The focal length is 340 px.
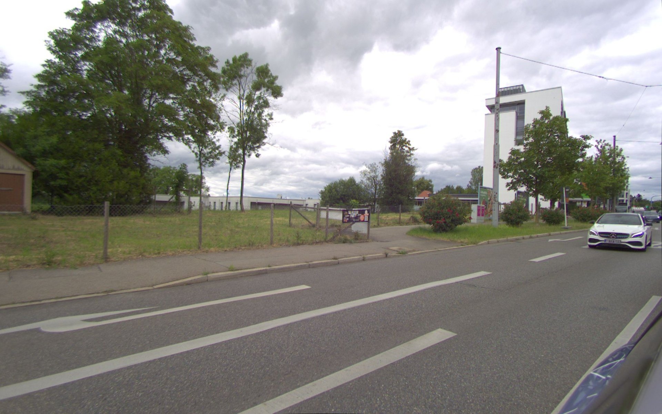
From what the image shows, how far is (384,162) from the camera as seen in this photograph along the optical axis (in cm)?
5876

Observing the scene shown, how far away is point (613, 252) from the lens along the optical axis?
11972mm

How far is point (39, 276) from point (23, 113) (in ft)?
64.1

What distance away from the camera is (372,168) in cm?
5993

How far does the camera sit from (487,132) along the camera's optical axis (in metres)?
73.2

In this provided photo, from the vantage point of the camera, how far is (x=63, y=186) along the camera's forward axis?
64.2 feet

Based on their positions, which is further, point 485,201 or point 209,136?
point 209,136

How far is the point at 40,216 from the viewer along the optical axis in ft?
59.3

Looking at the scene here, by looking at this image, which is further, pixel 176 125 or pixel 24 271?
pixel 176 125

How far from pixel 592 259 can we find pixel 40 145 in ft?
82.4

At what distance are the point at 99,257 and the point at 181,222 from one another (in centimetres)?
1067

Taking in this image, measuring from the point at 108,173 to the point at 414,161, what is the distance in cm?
5330

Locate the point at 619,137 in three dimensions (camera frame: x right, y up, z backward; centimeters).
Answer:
(3883, 830, -4535)

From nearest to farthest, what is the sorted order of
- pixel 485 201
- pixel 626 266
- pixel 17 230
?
1. pixel 626 266
2. pixel 17 230
3. pixel 485 201

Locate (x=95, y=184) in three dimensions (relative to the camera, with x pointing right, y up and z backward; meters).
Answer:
(-13.90, 1.08, -20.60)

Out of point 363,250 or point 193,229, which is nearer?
point 363,250

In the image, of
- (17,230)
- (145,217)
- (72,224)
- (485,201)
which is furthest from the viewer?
(485,201)

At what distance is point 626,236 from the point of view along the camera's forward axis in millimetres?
12879

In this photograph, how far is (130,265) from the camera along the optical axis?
24.3 feet

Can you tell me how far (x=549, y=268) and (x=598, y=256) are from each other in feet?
12.6

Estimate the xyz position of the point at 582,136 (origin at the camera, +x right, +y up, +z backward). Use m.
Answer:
(17.38, 4.35, -23.25)

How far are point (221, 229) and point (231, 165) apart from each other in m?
26.0

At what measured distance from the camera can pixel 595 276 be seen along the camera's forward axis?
25.1 feet
